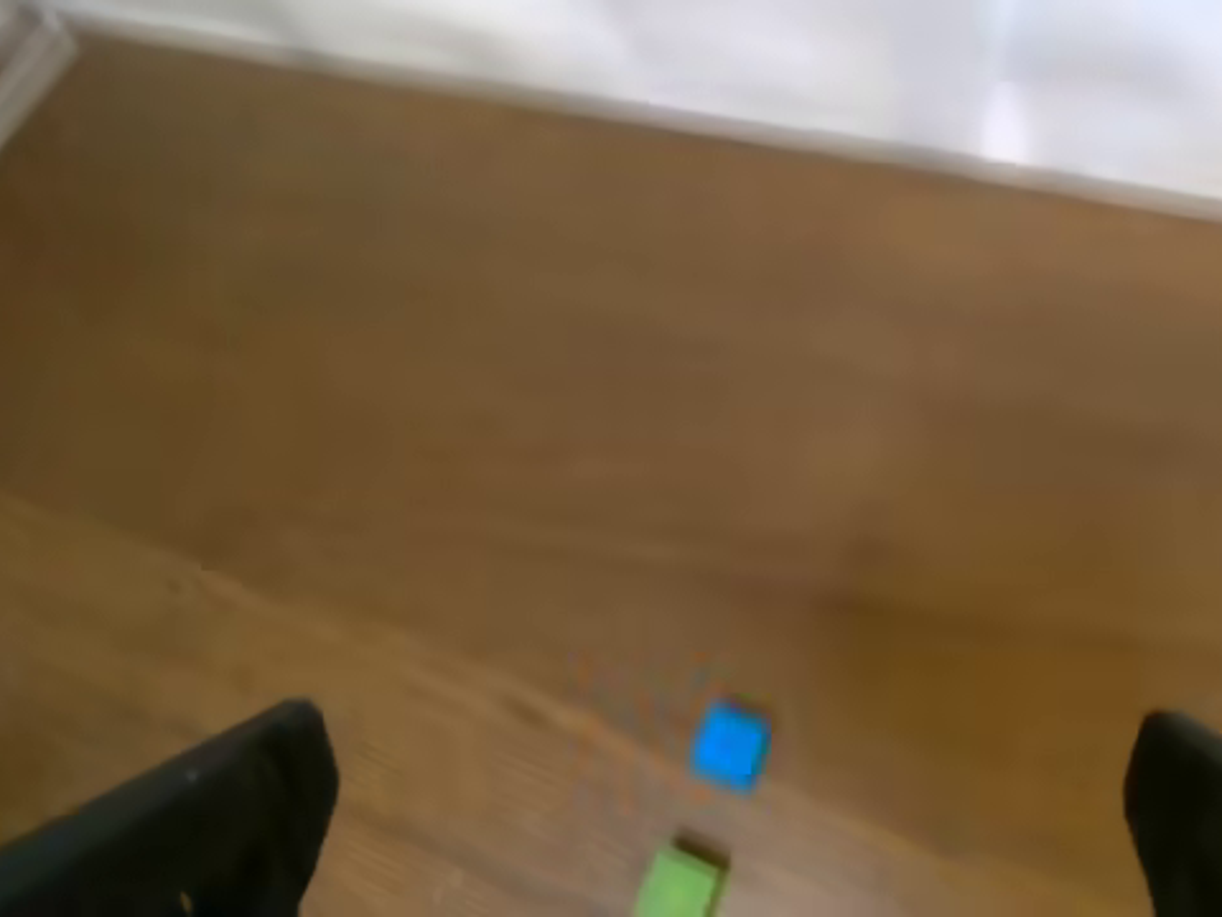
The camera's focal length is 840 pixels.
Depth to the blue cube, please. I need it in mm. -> 353
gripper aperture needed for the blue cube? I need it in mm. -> 29
